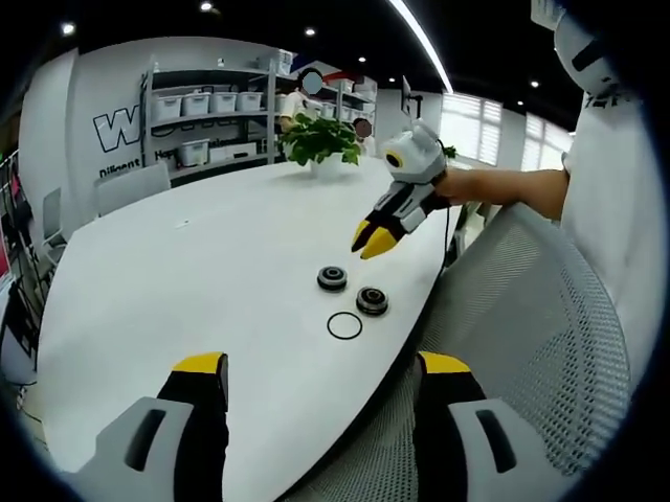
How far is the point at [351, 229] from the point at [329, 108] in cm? About 342.6 centimeters
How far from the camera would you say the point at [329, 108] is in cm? About 302.5 centimeters
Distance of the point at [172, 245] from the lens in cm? About 41.3 centimeters
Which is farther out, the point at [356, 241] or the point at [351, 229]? The point at [351, 229]
